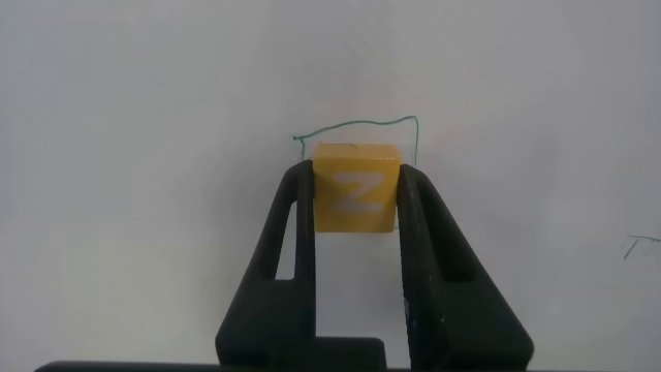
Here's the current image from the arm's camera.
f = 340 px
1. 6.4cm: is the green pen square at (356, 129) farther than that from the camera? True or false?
True.
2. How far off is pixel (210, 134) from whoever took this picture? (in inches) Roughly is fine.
Around 5in.
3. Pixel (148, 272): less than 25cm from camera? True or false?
True.
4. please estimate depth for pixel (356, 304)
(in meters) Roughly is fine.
Around 0.17m.
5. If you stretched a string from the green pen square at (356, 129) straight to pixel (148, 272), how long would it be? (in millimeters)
Around 124mm.
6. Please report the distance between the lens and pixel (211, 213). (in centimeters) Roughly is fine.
Around 15cm.
